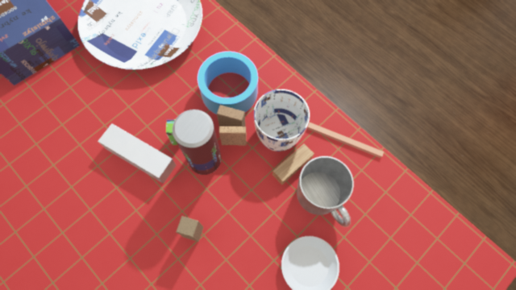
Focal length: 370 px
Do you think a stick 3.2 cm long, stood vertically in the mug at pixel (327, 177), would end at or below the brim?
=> Yep
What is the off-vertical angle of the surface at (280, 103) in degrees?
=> 7°
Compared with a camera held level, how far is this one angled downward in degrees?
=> 70°
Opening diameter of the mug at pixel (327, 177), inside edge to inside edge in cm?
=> 7.2 cm
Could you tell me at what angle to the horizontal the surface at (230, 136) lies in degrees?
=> 89°
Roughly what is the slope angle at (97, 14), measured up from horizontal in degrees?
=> 32°
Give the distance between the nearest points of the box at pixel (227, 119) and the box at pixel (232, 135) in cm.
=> 0.7 cm
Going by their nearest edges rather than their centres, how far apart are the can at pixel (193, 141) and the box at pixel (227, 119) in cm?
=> 3.2 cm
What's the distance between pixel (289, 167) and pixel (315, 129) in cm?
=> 8.4 cm
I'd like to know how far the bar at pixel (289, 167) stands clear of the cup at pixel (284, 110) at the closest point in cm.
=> 0.8 cm
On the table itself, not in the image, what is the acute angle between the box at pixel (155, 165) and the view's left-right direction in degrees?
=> 30°
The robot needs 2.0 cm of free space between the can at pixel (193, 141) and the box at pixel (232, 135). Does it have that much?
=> Nope
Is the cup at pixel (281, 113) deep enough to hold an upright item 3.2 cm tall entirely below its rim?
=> Yep
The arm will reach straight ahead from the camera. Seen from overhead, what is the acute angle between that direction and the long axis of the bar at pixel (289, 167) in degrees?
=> 46°
